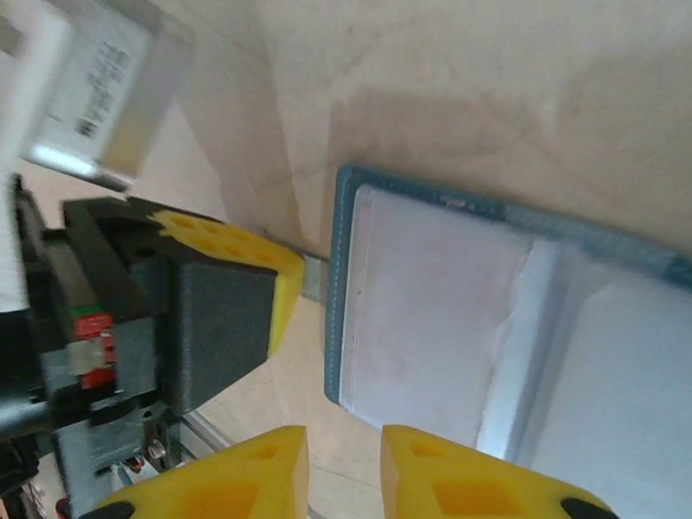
**Question:** Please report the distance between the lens and the spot at pixel (443, 277). Tell me briefly.
**Answer:** Roughly 146 millimeters from the viewpoint.

**Question:** Out of the spot at pixel (372, 408) and the spot at pixel (526, 246), which one is the farther away? Answer in a sentence.
**Answer:** The spot at pixel (372, 408) lies farther out.

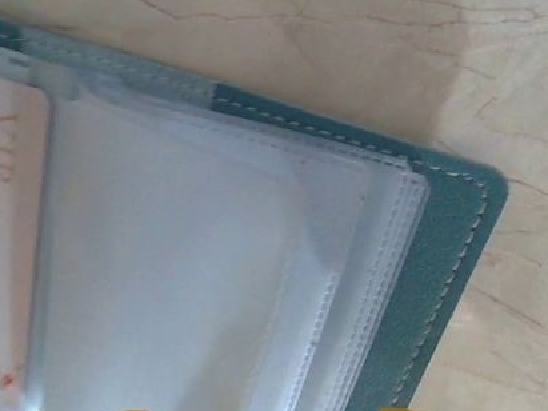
**Question:** Please report the distance between the lens and the spot at pixel (184, 246). Tell me briefly.
**Answer:** Roughly 111 millimeters from the viewpoint.

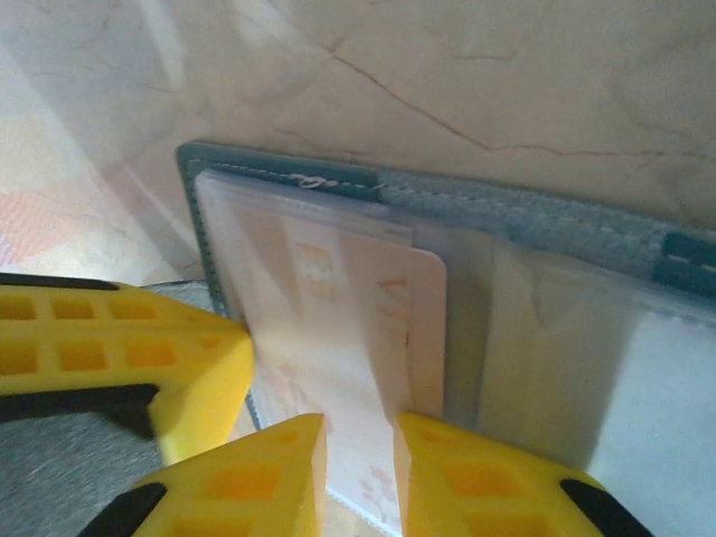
**Question:** Please report the distance between the lens and the spot at pixel (145, 258). Tell me briefly.
**Answer:** Roughly 153 millimeters from the viewpoint.

